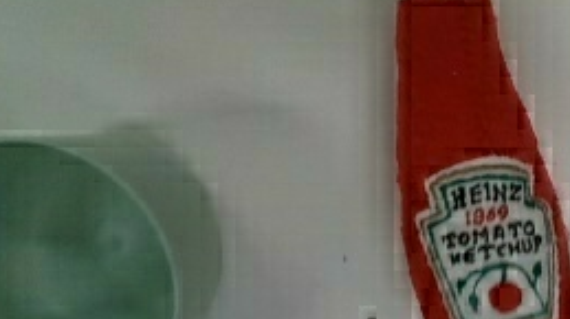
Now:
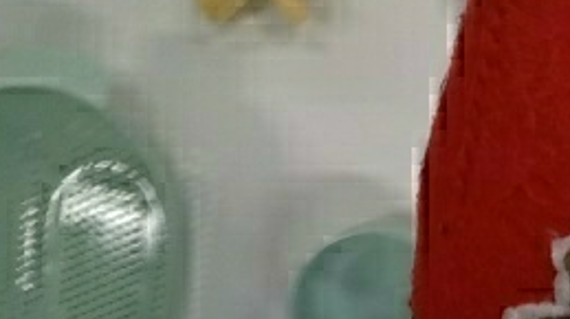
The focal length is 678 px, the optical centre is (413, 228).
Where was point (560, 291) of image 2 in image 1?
moved
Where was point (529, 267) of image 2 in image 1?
moved
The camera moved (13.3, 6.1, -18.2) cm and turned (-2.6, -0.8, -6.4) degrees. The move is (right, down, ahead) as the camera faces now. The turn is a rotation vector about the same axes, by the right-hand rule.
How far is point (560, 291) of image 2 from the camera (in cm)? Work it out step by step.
In image 1: it moved, so can't triangulate
Depth ~ 14.1 cm
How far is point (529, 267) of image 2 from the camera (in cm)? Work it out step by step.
In image 1: it moved, so can't triangulate
Depth ~ 14.3 cm
